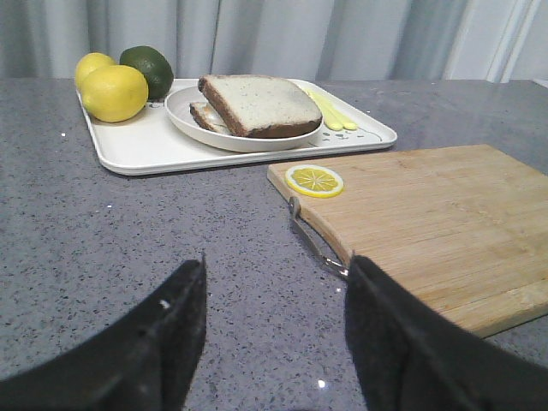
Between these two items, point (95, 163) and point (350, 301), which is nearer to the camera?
point (350, 301)

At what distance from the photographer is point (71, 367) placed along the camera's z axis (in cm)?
6.6

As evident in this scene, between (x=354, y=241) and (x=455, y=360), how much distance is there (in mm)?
271

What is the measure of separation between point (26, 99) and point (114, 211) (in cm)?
28.9

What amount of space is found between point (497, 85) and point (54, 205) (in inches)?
36.33

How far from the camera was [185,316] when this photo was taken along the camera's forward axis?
0.09 meters

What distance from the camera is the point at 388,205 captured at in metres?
0.40

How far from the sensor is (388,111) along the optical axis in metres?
0.69

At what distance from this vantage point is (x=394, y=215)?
1.262ft

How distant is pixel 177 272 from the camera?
0.343ft

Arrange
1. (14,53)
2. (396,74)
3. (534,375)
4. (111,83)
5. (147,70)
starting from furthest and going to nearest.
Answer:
(396,74), (14,53), (147,70), (111,83), (534,375)

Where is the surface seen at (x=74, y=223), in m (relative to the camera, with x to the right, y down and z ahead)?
(-0.158, 0.029, 0.334)

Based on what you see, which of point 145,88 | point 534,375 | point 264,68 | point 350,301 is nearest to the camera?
point 534,375

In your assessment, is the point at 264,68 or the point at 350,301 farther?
the point at 264,68

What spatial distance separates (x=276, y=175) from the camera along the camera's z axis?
420 mm

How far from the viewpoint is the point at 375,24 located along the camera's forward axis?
83.1 centimetres

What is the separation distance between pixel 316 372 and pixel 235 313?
6.4 centimetres

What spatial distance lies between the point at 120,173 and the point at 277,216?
0.16 m

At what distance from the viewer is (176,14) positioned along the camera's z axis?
0.65 m

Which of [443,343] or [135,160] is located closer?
[443,343]

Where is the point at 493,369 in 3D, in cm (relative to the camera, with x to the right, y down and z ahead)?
(3.4, 2.8, 6.6)

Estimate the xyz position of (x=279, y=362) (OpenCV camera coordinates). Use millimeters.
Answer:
(3, 103, 247)

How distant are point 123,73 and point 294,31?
389 millimetres
